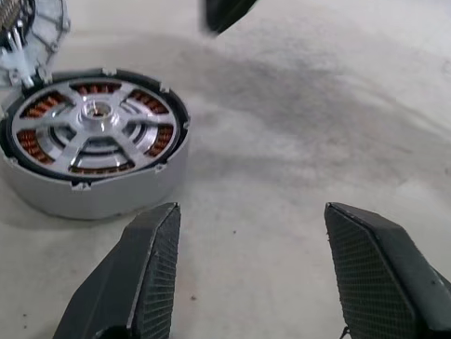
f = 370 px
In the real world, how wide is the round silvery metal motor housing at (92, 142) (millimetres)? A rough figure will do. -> 85 mm.
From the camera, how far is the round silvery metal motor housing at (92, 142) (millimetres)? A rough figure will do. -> 172 mm.
